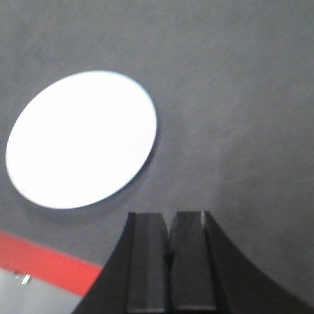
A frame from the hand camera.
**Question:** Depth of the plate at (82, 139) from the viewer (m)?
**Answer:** 0.406 m

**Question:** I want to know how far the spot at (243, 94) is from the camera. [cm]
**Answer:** 39.0 cm

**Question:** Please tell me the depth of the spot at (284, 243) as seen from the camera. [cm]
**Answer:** 30.8 cm

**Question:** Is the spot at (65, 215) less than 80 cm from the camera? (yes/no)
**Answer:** Yes

